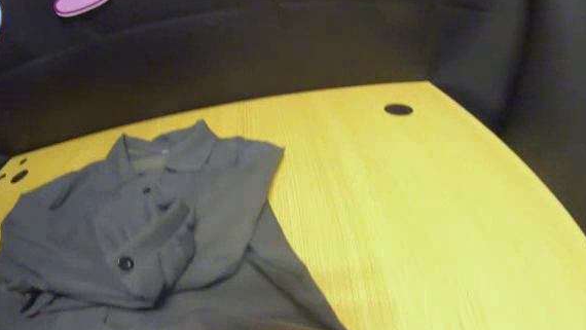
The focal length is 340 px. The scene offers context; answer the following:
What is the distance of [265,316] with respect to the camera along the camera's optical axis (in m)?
0.268

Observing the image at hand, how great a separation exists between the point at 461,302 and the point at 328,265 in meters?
0.143

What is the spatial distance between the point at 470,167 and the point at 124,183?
21.28 inches

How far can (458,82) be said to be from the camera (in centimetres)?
68.2

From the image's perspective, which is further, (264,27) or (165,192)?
(264,27)

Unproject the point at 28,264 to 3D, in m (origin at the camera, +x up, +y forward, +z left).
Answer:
(-0.129, 0.288, 0.316)

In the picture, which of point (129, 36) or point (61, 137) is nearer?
point (129, 36)

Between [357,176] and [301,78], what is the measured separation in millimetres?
327

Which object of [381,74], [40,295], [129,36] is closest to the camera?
[40,295]

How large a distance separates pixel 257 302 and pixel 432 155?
346mm

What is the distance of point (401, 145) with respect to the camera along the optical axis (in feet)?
1.652

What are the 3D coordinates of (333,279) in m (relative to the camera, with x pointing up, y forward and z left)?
(-0.124, 0.305, -0.043)

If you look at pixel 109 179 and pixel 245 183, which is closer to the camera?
pixel 245 183

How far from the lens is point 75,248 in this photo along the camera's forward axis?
330mm

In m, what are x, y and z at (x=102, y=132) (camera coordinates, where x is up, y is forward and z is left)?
(0.103, 0.697, 0.448)

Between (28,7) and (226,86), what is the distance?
448mm

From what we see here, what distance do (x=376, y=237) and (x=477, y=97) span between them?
55.6 centimetres

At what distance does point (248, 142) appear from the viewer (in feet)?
1.714

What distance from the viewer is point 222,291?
0.296 meters

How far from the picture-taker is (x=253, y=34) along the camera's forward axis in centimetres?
57.3

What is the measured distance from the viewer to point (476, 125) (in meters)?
0.535

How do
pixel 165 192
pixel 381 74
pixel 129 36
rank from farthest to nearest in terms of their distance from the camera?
pixel 381 74, pixel 129 36, pixel 165 192

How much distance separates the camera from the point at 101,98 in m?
0.611
